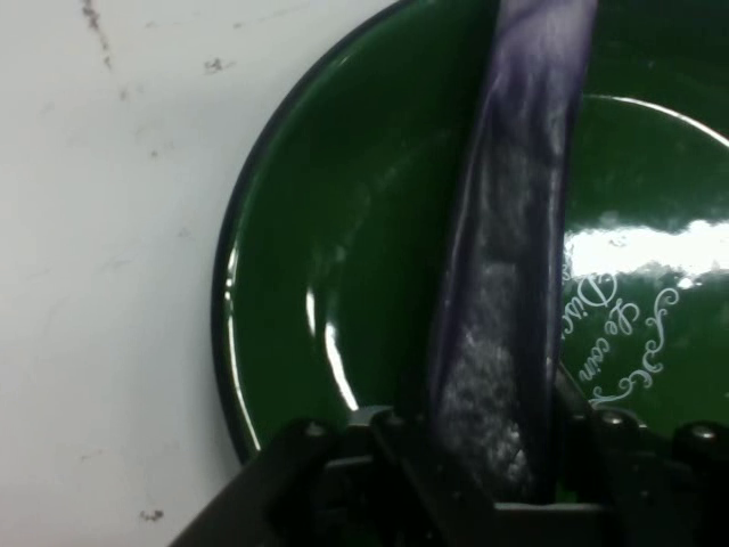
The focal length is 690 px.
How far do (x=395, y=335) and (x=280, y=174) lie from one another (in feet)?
0.206

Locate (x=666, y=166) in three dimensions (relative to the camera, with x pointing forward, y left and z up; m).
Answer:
(0.231, -0.100, 0.035)

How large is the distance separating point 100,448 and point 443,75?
0.165m

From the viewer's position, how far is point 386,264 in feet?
0.747

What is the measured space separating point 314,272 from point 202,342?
0.156 ft

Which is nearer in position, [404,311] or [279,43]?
[404,311]

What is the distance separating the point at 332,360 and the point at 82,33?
0.535 ft

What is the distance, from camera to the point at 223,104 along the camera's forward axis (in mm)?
255

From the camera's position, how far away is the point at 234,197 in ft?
0.670

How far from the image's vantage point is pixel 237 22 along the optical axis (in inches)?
10.35

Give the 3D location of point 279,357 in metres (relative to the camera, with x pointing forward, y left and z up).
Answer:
(0.207, 0.026, -0.025)

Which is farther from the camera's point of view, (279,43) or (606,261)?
(279,43)

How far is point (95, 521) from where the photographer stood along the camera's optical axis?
221 mm

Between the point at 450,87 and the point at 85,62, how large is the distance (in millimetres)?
141

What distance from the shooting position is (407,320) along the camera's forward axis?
0.733ft

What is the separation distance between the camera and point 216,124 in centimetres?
25.3

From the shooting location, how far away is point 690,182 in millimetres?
230

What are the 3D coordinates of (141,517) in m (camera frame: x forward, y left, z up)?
(0.220, 0.071, -0.078)

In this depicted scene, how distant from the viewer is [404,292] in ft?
0.741

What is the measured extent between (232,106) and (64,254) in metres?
0.080

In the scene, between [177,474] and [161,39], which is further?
[161,39]
